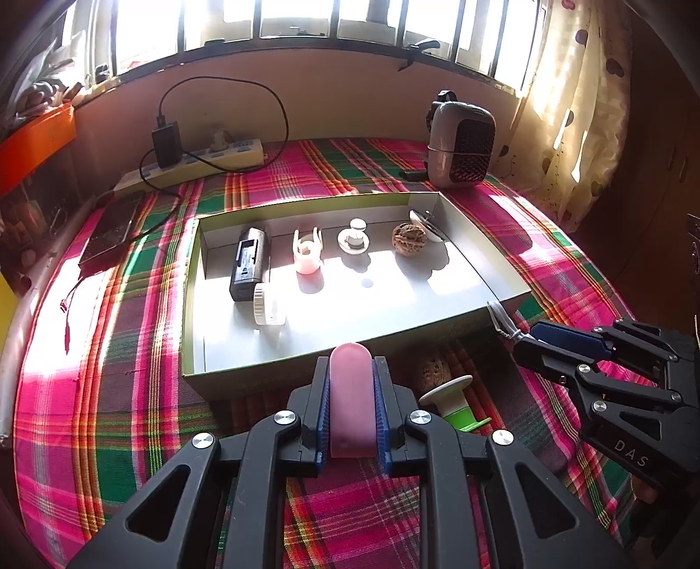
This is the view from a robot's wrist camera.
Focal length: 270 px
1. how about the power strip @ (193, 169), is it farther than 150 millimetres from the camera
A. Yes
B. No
A
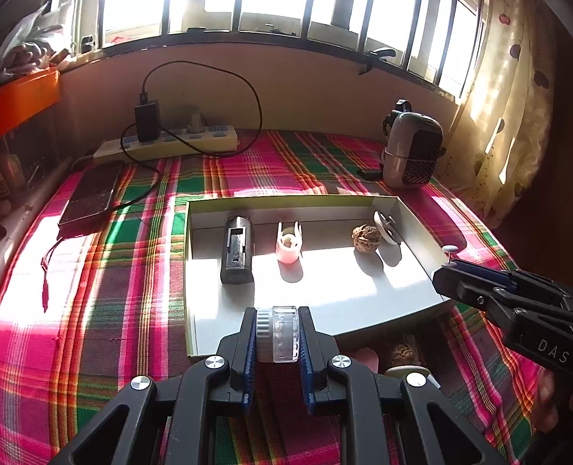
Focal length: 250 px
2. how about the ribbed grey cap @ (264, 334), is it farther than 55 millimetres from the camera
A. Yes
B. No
A
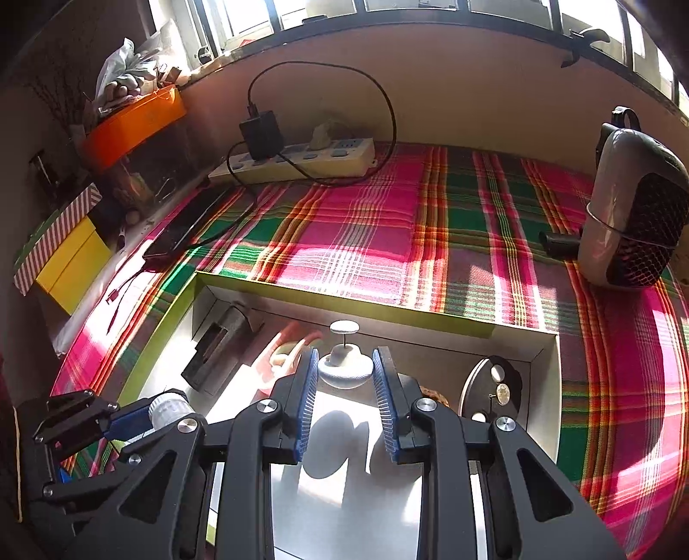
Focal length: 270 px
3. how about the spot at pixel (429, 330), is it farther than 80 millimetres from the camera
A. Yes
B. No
A
